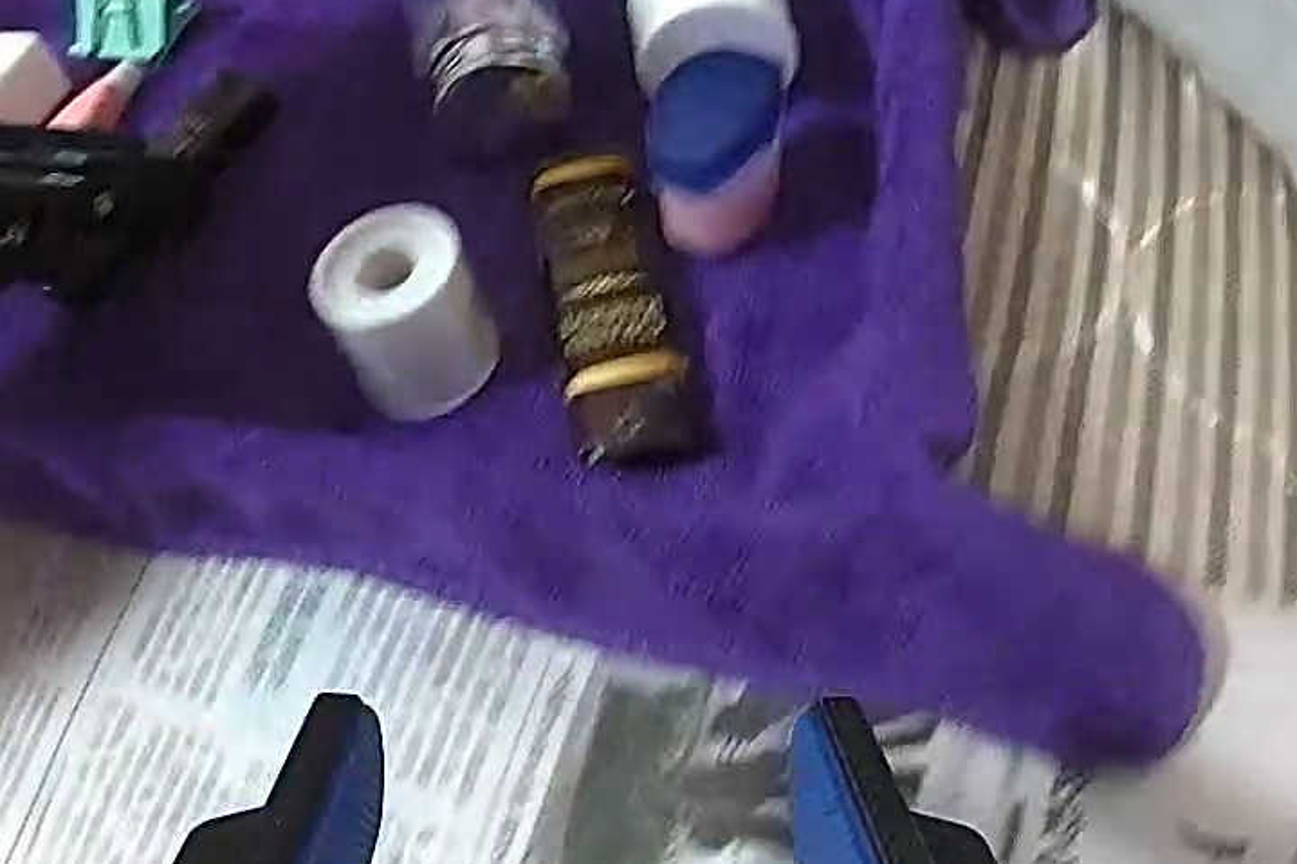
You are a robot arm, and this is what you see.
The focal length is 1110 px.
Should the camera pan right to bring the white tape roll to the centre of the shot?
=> No
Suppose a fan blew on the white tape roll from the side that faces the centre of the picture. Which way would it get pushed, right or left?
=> Left
